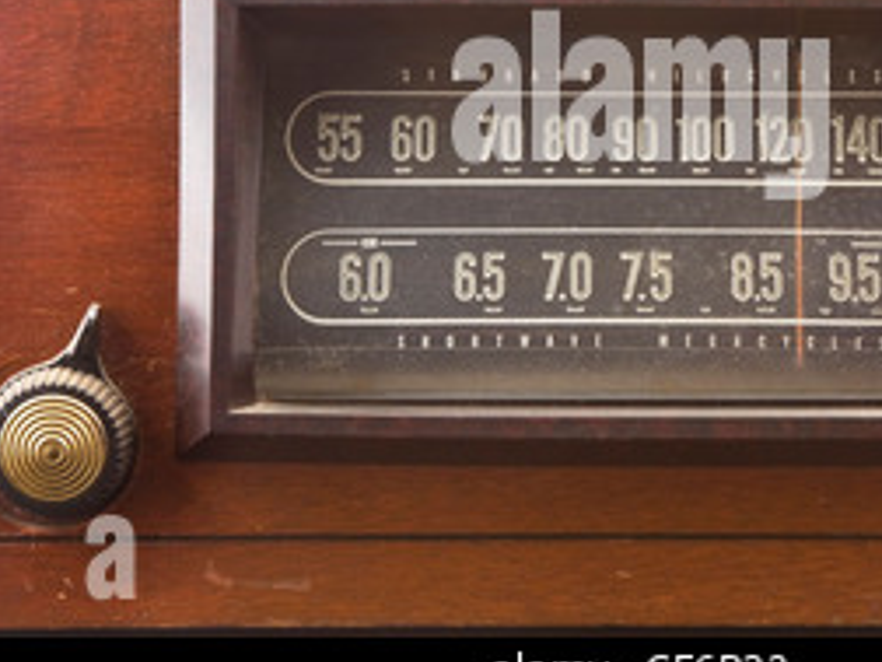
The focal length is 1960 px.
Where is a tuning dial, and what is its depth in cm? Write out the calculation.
Location: (57, 436)
Endpoints: (29, 516), (96, 306)
Span in pixels = √((96 − 29)² + (516 − 306)²) = 220 px
True span ≈ 4.4 cm
Depth = focal length × true span ÷ span in pixels = 1960 × 4.4 ÷ 220 = 39.2 cm
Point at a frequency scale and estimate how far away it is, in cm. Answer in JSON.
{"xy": [645, 204], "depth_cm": 40.7}
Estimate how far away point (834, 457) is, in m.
0.403
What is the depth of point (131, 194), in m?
0.405
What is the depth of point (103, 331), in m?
0.405
